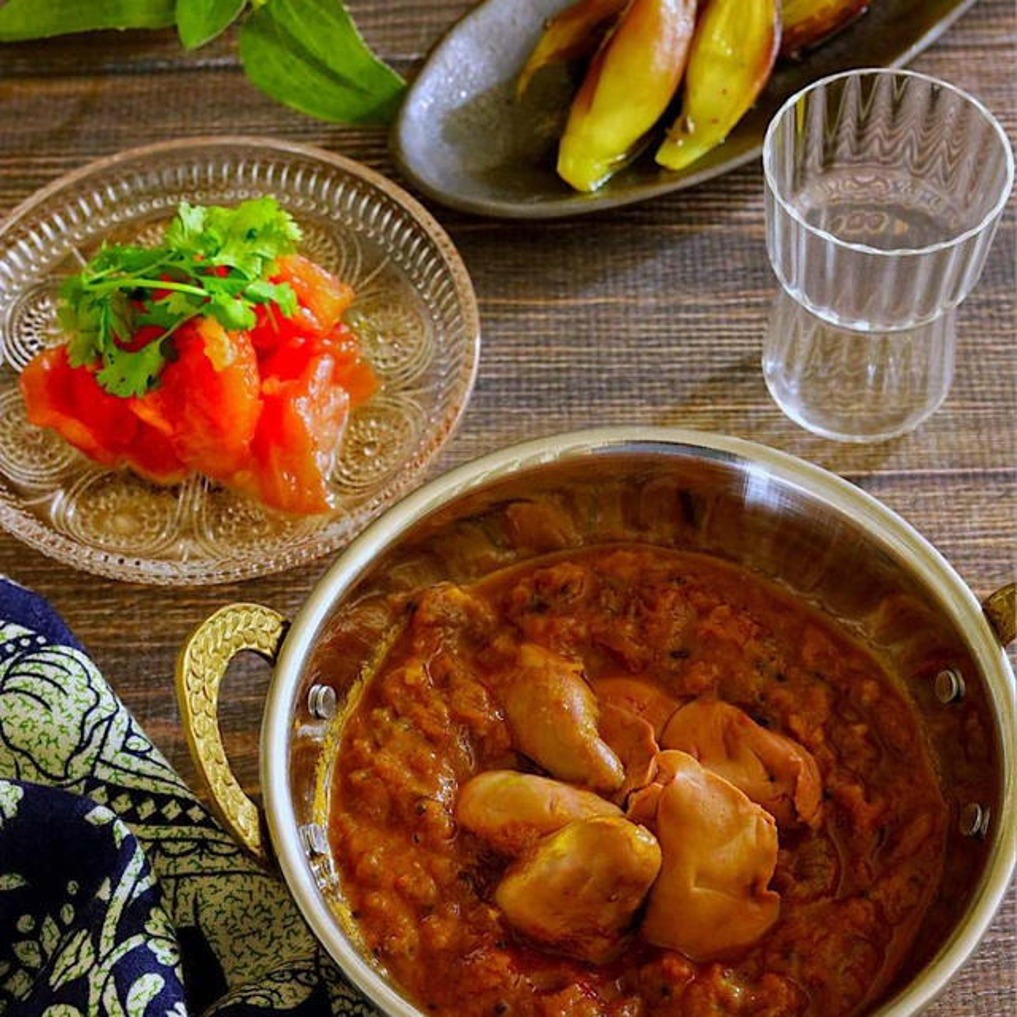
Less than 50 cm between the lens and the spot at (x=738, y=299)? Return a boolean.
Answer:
false
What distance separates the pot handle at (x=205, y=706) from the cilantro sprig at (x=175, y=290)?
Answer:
14.1 cm
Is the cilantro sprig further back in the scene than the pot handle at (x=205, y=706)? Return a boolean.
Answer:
true
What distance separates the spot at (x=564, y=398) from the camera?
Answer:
66.1 cm
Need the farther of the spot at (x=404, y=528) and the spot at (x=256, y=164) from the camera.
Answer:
the spot at (x=256, y=164)
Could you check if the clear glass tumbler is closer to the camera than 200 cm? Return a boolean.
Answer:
true
